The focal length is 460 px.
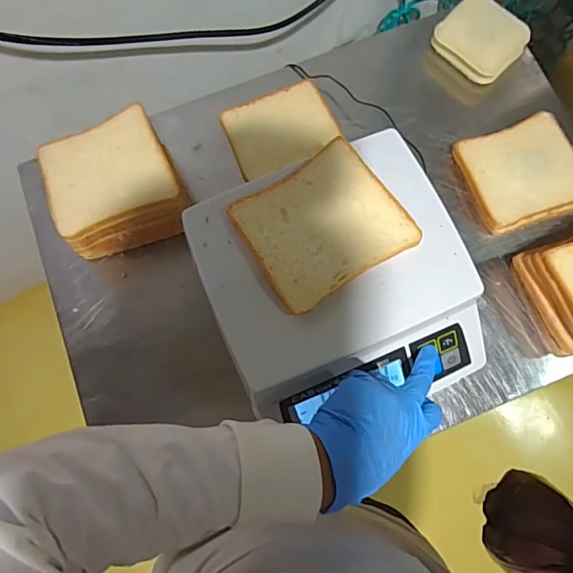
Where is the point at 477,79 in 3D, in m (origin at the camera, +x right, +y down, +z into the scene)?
(0.250, -0.271, 0.605)

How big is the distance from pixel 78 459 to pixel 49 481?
21mm

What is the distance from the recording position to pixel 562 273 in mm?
479

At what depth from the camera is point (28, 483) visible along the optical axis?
0.256 meters

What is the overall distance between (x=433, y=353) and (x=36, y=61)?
2.548 ft

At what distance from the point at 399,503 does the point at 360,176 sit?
3.803ft

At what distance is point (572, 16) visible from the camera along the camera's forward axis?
1.235 meters

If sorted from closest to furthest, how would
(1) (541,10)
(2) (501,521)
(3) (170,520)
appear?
(3) (170,520) < (2) (501,521) < (1) (541,10)

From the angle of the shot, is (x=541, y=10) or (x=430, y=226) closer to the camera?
(x=430, y=226)

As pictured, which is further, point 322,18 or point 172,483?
point 322,18

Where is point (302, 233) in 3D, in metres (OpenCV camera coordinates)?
(0.014, -0.049, 0.420)

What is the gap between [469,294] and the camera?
420mm

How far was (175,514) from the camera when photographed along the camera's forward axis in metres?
0.289

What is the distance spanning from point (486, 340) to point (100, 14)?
740mm

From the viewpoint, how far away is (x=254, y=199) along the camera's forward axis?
0.427 metres

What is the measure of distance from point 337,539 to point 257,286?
0.232m

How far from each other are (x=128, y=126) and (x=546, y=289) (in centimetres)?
49.7

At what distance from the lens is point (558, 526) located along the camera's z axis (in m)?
0.436

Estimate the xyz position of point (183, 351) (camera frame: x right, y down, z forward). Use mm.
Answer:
(-123, 77, 551)

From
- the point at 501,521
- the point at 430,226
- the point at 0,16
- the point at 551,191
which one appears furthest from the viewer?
the point at 0,16

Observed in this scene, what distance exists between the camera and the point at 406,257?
426 millimetres

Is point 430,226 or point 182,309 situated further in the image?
point 182,309

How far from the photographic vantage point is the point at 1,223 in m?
1.291
